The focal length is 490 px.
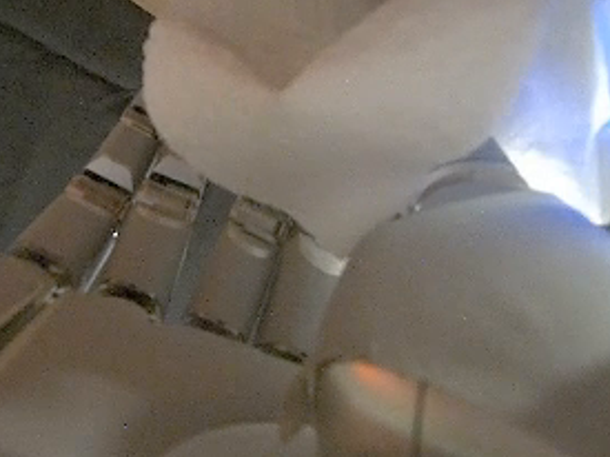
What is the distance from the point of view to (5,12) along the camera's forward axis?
42.7cm

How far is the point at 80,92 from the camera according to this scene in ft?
1.54

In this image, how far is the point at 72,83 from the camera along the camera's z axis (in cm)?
46.4

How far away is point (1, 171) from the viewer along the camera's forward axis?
462 millimetres

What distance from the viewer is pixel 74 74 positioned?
0.46 m
